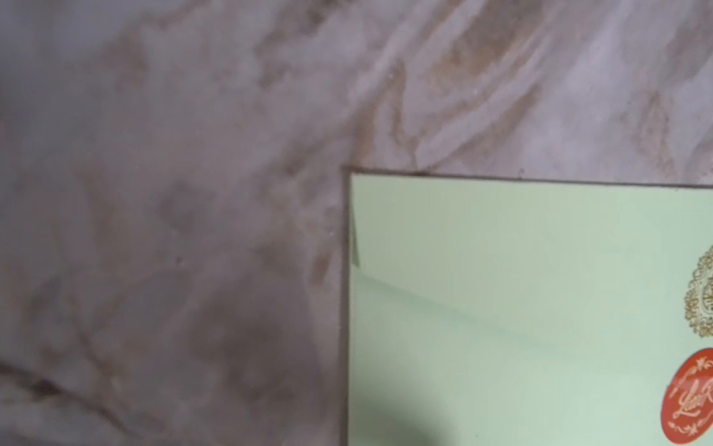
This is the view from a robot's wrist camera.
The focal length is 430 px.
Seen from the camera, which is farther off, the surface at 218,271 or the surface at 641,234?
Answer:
The surface at 641,234 is more distant.
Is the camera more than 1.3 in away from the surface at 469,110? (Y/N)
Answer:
Y
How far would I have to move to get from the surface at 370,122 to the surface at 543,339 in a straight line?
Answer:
Around 2.5 in, point to point.
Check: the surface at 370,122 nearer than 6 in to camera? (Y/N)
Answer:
Y
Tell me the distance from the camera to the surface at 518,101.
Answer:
The depth is 3.4 in.
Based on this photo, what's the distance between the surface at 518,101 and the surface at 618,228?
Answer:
approx 1.6 in
